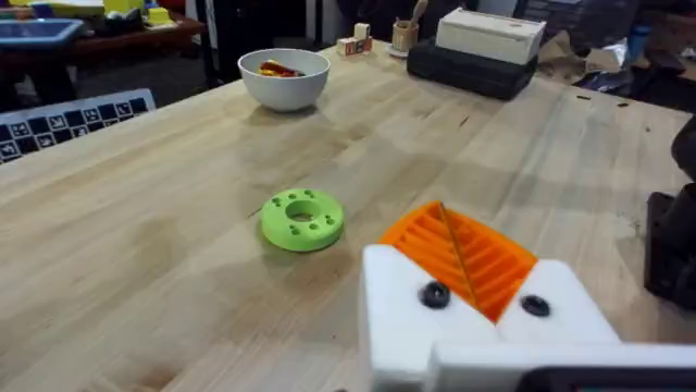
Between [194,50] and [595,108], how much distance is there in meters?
3.756

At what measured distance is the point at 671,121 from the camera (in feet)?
2.397

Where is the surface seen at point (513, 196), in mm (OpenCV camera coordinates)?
(216, -5, 506)

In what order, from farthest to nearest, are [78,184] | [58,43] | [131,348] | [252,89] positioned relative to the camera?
[58,43]
[252,89]
[78,184]
[131,348]

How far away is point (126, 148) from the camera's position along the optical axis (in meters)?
0.550

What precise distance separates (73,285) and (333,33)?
8.283 ft

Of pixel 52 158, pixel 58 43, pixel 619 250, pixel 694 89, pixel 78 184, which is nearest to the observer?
pixel 619 250

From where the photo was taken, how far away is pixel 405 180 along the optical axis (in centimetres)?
52.2

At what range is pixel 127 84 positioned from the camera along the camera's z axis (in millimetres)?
3040

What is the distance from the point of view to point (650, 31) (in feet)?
4.931

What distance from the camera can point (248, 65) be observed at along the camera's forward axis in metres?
0.666

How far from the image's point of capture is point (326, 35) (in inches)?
101.73

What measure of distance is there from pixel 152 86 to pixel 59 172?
9.469 ft

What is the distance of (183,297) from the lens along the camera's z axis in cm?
35.1

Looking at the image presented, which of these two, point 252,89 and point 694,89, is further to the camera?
point 694,89

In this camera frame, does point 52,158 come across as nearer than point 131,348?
No

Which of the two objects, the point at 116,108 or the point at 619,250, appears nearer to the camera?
the point at 619,250

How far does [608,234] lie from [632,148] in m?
0.269

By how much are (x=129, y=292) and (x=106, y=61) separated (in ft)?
12.302

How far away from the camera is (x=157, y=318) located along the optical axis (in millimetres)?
332

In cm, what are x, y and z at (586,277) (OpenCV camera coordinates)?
(24.4, 7.8, 39.9)

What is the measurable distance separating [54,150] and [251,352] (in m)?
0.431

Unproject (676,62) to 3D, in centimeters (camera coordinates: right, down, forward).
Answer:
(114.6, -47.4, 136.6)
